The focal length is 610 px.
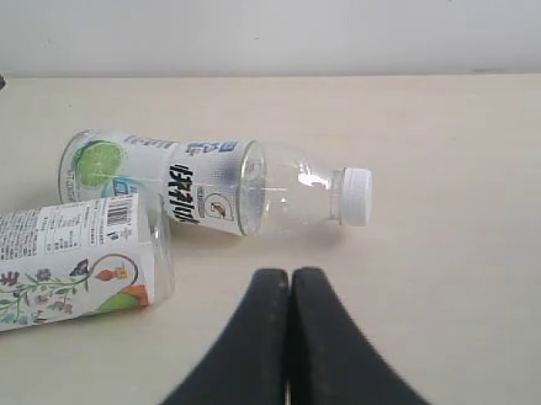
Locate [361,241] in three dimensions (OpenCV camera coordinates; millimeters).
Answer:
(66, 28, 441)

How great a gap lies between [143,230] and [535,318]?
9.51 inches

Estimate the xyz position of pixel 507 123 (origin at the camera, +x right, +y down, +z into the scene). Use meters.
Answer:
(0.221, -0.073, 0.559)

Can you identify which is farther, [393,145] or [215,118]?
[215,118]

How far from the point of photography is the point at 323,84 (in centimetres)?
65.5

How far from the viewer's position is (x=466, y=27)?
0.642m

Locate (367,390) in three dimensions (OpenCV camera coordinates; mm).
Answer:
(12, 23, 78)

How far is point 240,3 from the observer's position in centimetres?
64.4

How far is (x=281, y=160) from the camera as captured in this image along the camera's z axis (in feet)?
1.374

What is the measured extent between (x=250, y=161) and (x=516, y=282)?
0.190 meters

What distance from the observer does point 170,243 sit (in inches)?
17.84

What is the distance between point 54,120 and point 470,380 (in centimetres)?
47.0

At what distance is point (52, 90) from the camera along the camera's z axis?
2.235 ft

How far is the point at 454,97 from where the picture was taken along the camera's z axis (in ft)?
1.995

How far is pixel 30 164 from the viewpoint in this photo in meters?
0.557

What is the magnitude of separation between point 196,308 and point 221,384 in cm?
32.7

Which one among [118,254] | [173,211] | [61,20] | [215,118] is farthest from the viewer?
[61,20]

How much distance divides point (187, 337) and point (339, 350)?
0.306 m

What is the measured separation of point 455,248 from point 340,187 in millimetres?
94

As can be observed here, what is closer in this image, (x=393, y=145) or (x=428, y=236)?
(x=428, y=236)

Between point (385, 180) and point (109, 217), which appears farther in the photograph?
point (385, 180)

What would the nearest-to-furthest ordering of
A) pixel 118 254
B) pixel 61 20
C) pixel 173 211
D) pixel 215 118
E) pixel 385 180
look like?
pixel 118 254, pixel 173 211, pixel 385 180, pixel 215 118, pixel 61 20

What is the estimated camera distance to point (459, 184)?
19.23 inches
